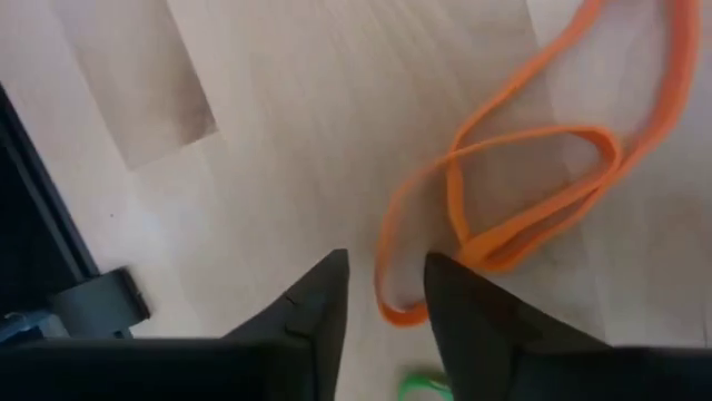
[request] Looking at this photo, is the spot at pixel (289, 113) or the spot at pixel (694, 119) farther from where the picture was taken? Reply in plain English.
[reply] Probably the spot at pixel (289, 113).
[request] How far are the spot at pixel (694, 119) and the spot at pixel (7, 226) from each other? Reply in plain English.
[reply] The distance is about 237 millimetres.
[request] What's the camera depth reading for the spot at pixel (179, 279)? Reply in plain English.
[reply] Roughly 132 millimetres.
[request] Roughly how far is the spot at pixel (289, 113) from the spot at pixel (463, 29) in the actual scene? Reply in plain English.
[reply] Looks like 49 millimetres.
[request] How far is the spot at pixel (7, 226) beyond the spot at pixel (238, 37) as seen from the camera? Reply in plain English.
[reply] Depth difference is 55 millimetres.
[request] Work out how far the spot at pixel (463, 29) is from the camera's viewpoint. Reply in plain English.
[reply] Maybe 82 millimetres.
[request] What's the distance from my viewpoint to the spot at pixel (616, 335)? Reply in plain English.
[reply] Its depth is about 90 millimetres.
